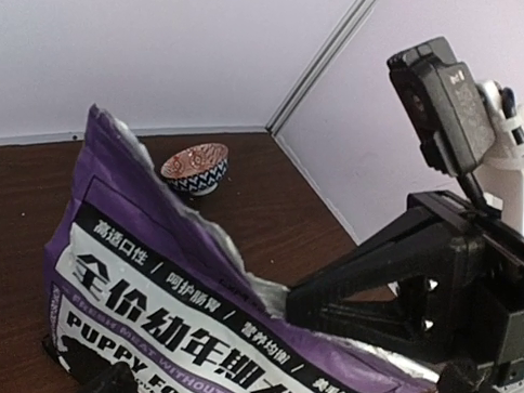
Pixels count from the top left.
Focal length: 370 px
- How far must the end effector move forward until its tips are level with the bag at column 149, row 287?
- roughly 76mm
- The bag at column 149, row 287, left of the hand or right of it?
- left
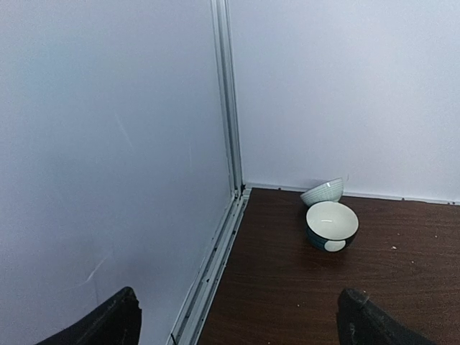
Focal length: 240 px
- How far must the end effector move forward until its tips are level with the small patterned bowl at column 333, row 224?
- roughly 333mm
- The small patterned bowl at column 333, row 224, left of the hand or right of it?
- right
